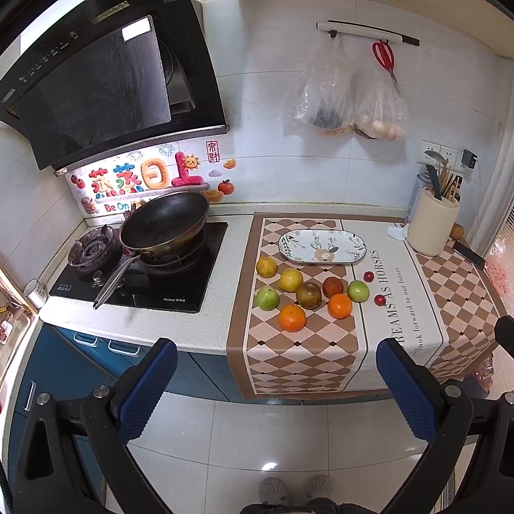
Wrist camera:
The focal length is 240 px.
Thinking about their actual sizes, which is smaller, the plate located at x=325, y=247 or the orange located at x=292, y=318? the orange
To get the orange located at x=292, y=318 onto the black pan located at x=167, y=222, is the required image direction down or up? up
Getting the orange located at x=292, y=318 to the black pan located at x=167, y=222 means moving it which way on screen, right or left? left
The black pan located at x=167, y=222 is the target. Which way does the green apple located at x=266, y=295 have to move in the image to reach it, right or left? left
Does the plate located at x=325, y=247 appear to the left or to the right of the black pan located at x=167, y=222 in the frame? right
